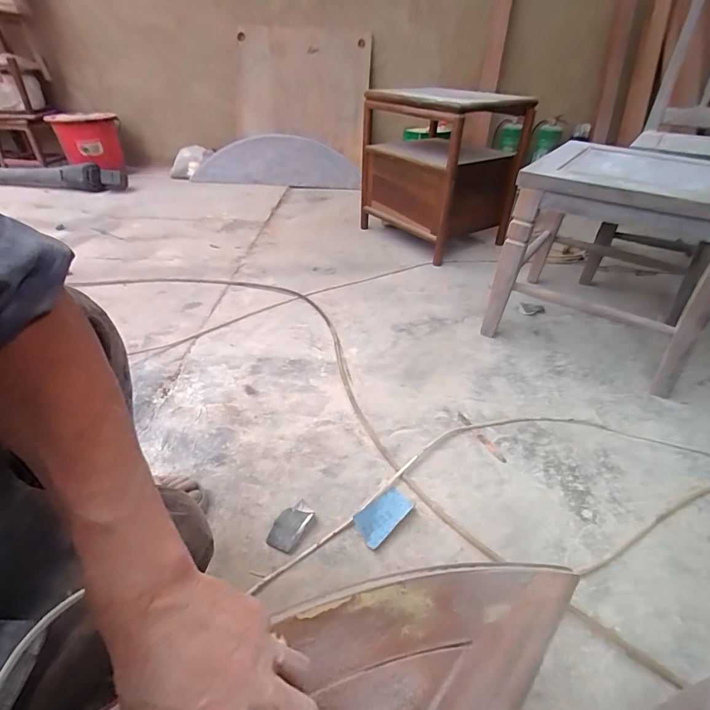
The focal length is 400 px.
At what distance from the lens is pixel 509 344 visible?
1.173 metres

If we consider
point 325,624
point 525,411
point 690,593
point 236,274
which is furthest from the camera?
point 236,274

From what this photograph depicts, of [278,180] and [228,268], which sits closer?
[228,268]

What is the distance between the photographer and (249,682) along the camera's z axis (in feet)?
0.810

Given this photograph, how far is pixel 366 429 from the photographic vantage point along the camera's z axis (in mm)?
897

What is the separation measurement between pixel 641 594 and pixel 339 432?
1.929 feet

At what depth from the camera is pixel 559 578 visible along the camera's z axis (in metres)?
0.470

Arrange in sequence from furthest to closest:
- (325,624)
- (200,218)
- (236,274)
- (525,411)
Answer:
(200,218) > (236,274) > (525,411) > (325,624)

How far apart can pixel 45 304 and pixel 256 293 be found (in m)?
1.178

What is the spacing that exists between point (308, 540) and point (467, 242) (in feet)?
4.626

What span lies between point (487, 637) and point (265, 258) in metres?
1.523

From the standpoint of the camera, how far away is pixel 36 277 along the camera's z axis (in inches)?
9.83

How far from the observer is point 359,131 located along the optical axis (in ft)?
8.258

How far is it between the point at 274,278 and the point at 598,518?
1.216m

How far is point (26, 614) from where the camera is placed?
0.359 m

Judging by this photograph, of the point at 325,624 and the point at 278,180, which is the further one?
the point at 278,180

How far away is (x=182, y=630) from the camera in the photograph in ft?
0.807

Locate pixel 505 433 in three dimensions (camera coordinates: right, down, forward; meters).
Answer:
(0.335, 0.176, 0.891)

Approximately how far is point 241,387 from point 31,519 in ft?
2.080

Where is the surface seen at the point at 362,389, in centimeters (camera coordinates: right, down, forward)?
(1.8, 8.5, 99.4)

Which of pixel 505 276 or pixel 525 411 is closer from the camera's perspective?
pixel 525 411

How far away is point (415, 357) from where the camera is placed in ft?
3.619

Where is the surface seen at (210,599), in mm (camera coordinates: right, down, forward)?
(-98, 166, 272)
